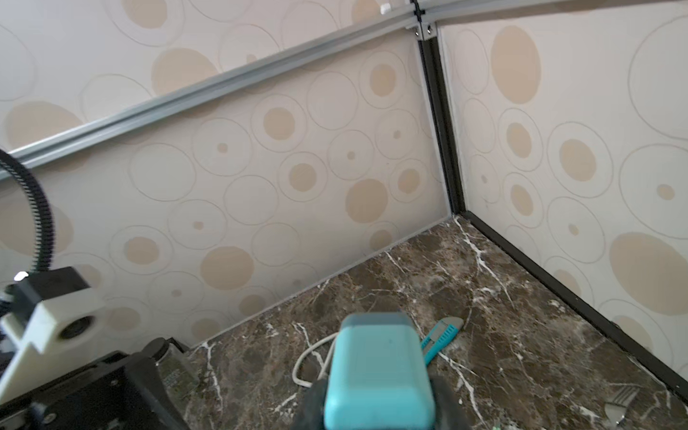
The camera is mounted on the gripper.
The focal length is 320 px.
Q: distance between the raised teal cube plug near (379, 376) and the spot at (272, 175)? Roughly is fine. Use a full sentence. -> A straight line from the raised teal cube plug near (379, 376) to the spot at (272, 175) would be 63 centimetres long.
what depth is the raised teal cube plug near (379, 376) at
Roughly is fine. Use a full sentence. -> The depth of the raised teal cube plug near (379, 376) is 8 centimetres.
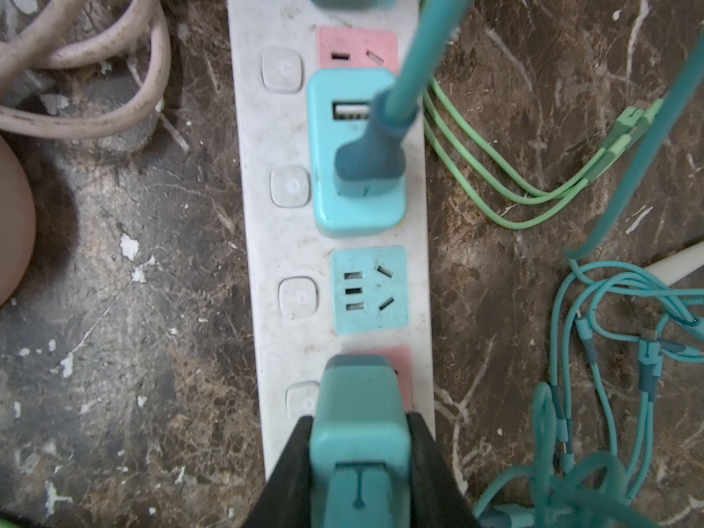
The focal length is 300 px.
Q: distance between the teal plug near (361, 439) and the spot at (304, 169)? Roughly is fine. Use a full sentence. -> A straight line from the teal plug near (361, 439) to the spot at (304, 169) would be 9 centimetres long.
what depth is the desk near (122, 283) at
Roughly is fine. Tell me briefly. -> The depth of the desk near (122, 283) is 14 centimetres.
